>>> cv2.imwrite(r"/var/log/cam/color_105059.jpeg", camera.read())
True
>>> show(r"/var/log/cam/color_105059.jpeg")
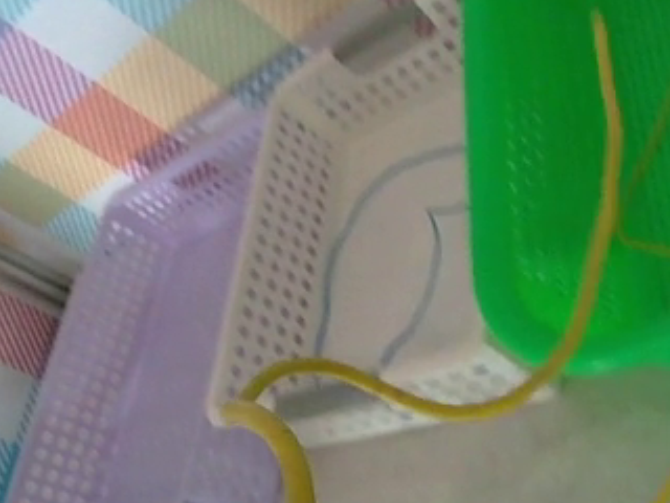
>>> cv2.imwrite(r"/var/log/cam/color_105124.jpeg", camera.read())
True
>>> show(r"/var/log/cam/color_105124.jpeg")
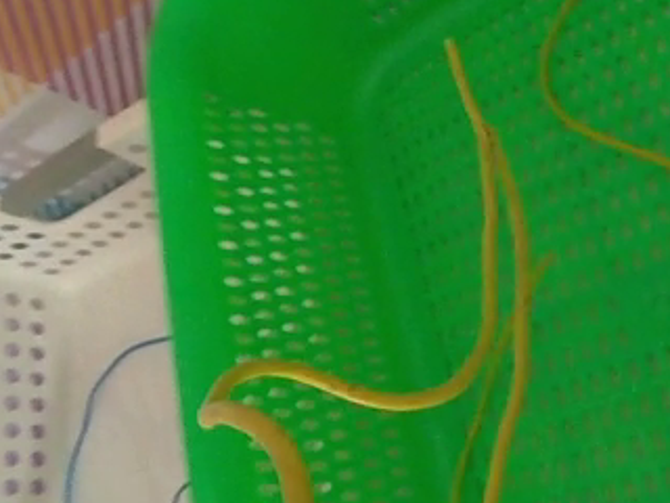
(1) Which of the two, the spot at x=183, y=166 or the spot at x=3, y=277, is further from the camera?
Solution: spot at x=3, y=277
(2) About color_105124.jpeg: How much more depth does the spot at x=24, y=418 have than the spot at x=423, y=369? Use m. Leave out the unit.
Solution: 0.12
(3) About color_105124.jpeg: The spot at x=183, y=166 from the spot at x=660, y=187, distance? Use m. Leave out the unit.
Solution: 0.17
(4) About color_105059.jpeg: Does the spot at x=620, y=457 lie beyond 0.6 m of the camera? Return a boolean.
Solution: False
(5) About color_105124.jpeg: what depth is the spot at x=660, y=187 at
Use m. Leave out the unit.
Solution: 0.28
